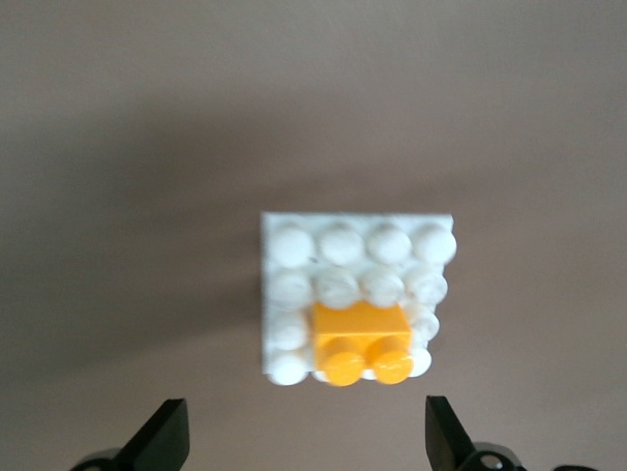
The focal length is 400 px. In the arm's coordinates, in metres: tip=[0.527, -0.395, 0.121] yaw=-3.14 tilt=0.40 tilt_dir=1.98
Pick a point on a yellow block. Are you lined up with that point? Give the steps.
Yellow block: pixel (362, 336)
Spot straight below the gripper: (290, 286)
Gap right in the picture: about 0.041 m
Gap up in the picture: about -0.031 m
Picture right, in the arm's axes = (cos(yaw), sin(yaw)) = (cos(-3.14), sin(-3.14)) = (-1.000, -0.002)
Picture up, in the arm's axes = (-sin(yaw), cos(yaw)) = (0.002, -1.000)
Move = gap right * picture right + gap up * picture up = 0.041 * (-1.000, -0.002) + (-0.031) * (0.002, -1.000) = (-0.041, 0.031) m
Target = tip + move = (0.527, -0.395) + (-0.041, 0.031) = (0.486, -0.364) m
Distance to move = sqrt((-0.041)^2 + 0.031^2) = 0.051 m
Lined up (within 0.02 m)? 0.051 >= 0.02, so no
